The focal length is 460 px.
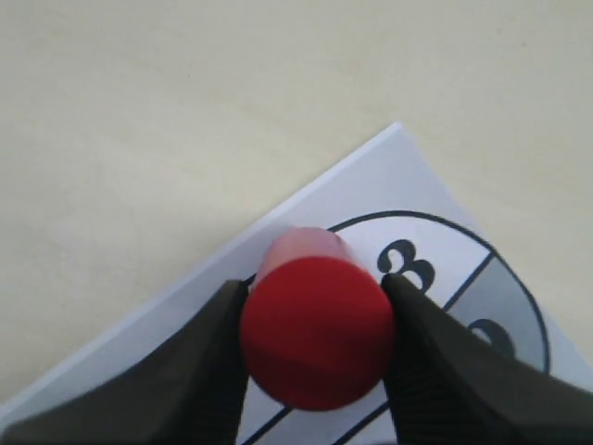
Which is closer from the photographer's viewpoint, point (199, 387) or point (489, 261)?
point (199, 387)

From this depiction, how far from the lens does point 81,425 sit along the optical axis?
0.200 feet

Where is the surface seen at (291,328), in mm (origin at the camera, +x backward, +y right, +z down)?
(-102, -1, 28)

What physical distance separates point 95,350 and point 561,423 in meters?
0.150

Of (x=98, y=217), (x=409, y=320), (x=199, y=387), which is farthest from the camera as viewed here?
(x=98, y=217)

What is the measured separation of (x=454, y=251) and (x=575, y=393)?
0.113 meters

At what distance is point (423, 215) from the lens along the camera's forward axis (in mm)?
179

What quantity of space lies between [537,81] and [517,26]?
0.026 metres

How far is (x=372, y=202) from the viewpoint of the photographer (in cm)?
17.9

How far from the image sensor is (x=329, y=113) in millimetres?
184

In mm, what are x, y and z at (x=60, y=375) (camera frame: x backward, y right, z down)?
(-161, -82, 59)

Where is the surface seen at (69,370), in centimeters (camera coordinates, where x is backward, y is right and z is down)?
(-16.1, -7.9, 5.8)

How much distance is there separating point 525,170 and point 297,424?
132 mm

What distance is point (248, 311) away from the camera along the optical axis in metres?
0.103

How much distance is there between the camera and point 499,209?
0.182 m

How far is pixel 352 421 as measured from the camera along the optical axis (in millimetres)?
165

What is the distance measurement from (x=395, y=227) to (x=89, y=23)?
145mm

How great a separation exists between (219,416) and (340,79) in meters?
0.138

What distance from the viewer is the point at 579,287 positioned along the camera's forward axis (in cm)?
17.9

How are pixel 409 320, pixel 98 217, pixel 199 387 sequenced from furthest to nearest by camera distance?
1. pixel 98 217
2. pixel 409 320
3. pixel 199 387

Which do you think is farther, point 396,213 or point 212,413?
point 396,213

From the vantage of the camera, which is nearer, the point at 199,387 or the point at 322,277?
the point at 199,387

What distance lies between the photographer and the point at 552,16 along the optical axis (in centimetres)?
19.9
